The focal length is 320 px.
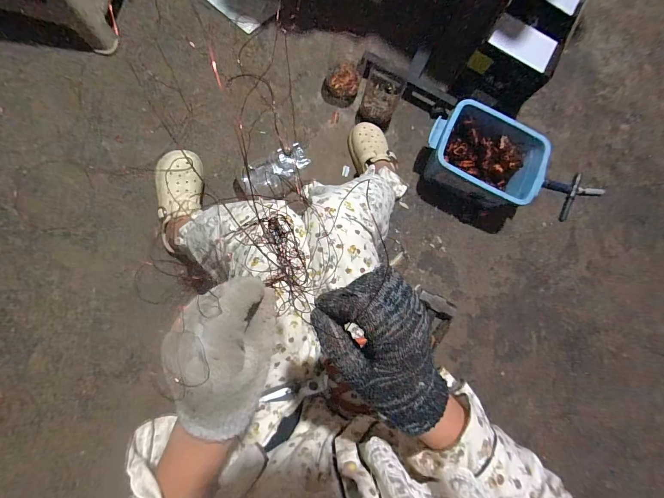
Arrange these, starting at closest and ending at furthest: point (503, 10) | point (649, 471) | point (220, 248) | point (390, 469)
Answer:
point (390, 469), point (220, 248), point (503, 10), point (649, 471)

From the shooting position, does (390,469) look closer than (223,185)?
Yes

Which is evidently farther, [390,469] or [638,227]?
[638,227]

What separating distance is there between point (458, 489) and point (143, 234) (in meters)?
0.864

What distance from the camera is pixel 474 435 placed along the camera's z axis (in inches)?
10.97

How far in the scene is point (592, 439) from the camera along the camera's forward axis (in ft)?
2.902

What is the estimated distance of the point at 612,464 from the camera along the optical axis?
0.888 meters

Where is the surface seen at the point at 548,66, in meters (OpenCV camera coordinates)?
(0.480, -0.404, 0.705)

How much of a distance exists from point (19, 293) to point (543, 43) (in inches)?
54.11

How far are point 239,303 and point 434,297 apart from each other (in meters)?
0.699

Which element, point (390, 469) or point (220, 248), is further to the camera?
point (220, 248)

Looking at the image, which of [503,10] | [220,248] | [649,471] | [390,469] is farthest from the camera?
[649,471]

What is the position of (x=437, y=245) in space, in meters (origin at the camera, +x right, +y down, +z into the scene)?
(0.292, -0.009, 0.879)

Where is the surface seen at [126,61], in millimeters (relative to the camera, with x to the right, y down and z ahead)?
(-552, -503, 855)

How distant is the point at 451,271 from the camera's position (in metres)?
0.875

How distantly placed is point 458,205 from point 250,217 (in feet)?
2.001

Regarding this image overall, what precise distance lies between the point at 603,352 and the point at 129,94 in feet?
4.780

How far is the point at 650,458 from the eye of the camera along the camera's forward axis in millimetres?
823

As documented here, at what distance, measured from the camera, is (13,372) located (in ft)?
2.492

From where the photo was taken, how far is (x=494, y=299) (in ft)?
2.868

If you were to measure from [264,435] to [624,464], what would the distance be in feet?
3.470

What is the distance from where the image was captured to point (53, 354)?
2.560ft

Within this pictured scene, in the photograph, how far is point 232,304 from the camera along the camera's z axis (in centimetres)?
21.5
